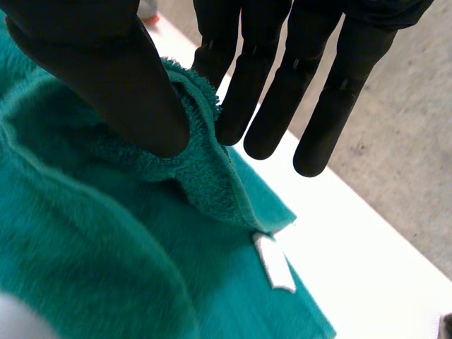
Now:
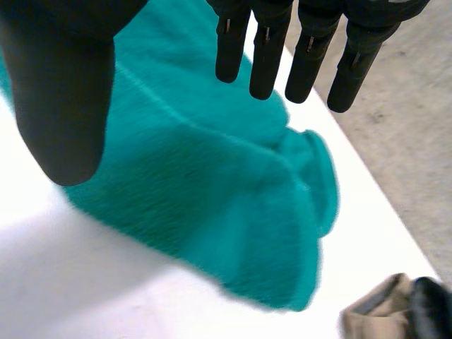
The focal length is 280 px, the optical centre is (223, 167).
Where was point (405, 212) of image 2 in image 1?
[414, 236]
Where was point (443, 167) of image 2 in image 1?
[436, 185]
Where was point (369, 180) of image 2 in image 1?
[370, 212]
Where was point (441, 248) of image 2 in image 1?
out of view
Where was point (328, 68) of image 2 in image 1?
[300, 111]
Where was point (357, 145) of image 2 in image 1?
[348, 179]
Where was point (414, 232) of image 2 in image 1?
[429, 254]
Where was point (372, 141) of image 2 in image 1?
[362, 172]
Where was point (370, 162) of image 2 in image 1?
[365, 193]
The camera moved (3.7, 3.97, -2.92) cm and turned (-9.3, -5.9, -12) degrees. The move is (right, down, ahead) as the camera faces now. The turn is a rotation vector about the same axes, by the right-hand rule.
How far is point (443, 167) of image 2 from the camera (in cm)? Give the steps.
Same point in image 1: (436, 185)
Lens distortion: small
With the camera's turn undone = (436, 185) rotated by (9.3, 5.9, 12) degrees = (478, 190)
Disparity in x = 478 - 443 = 35 px
Pixels from centre = 478 - 223 = 255 px
Depth = (focal length × move right - pixels from centre × move ahead) / disparity = (280 × 3.7 - 255 × (-2.92)) / 35 = (1036 - (-744.6)) / 35 = 1780.6 / 35 = 50.9 cm
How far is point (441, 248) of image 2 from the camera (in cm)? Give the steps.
Same point in image 1: out of view, so can't triangulate
Depth ≈ 51.7 cm
